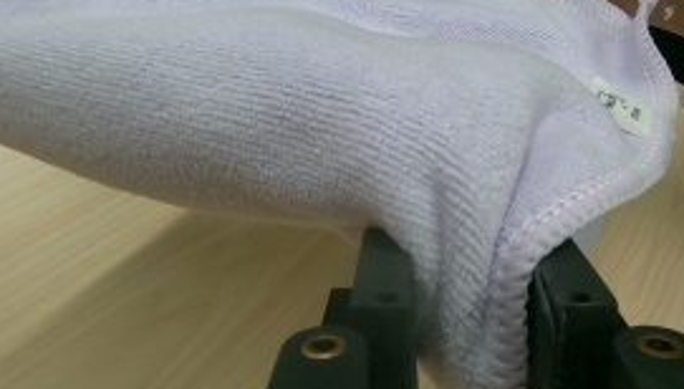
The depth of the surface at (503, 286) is 9 cm.
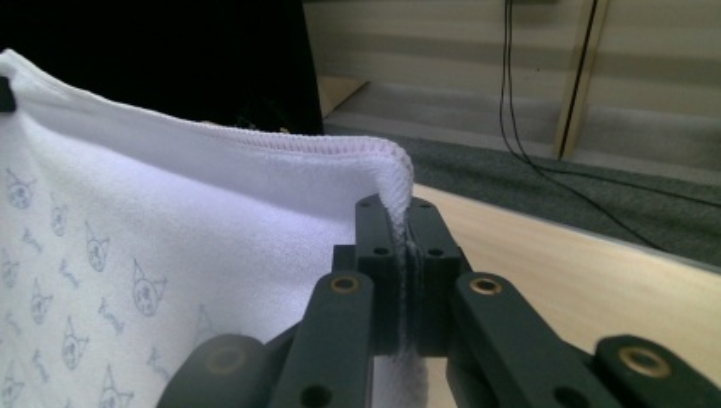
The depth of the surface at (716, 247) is 104 cm.
